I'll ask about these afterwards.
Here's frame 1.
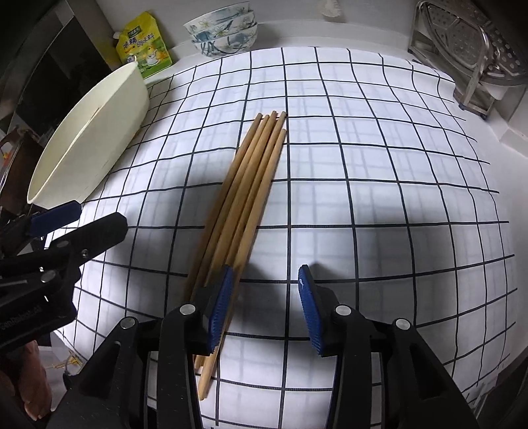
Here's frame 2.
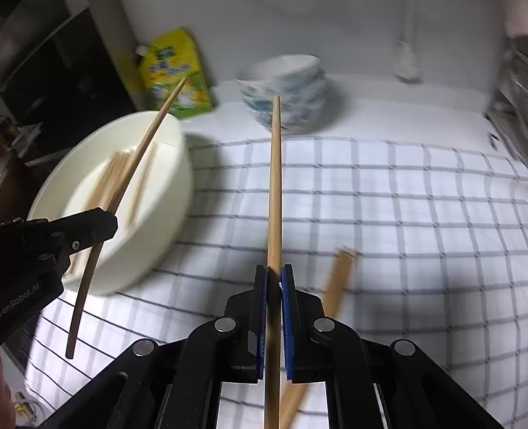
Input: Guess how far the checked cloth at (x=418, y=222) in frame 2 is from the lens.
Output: Close to 25.2 centimetres.
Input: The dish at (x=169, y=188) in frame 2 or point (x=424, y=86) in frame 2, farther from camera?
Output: Point (x=424, y=86) in frame 2 is the more distant one.
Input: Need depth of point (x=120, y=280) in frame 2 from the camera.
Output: That's 24.0 centimetres.
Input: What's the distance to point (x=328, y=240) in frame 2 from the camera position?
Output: Close to 26.3 centimetres.
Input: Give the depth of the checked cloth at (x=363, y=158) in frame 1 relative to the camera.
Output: About 15.5 centimetres.
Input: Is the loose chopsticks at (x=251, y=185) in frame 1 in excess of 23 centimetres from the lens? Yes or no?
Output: no
